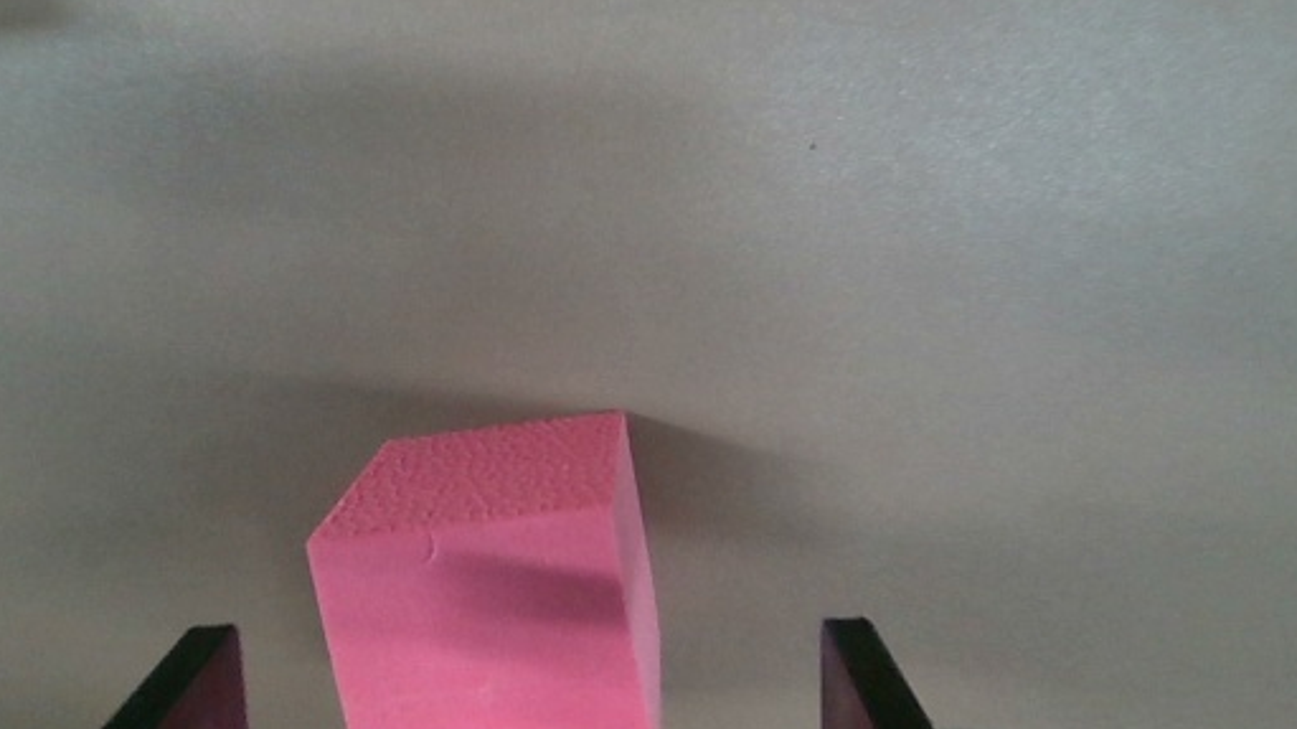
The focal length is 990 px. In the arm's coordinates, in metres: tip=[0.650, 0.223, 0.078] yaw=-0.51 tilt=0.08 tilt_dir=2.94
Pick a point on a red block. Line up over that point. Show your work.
Red block: at (496, 648)
Going straight down, the gripper lands at: (545, 593)
Offset right in the image ≈ -0.010 m
Offset up in the image ≈ -0.011 m
Image right, in the arm's axes = (cos(yaw), sin(yaw)) = (cos(-0.51), sin(-0.51)) = (0.873, -0.488)
Image up, in the arm's axes = (-sin(yaw), cos(yaw)) = (0.488, 0.873)
Move = offset right · image right + offset up · image up = -0.010 · (0.873, -0.488) + (-0.011) · (0.488, 0.873) = (-0.014, -0.005) m
New position = tip + move = (0.650, 0.223) + (-0.014, -0.005) = (0.636, 0.218) m
Distance to move = √((-0.014)² + (-0.005)²) = 0.015 m
Lined up already (within 0.02 m)? 0.015 < 0.02, so yes
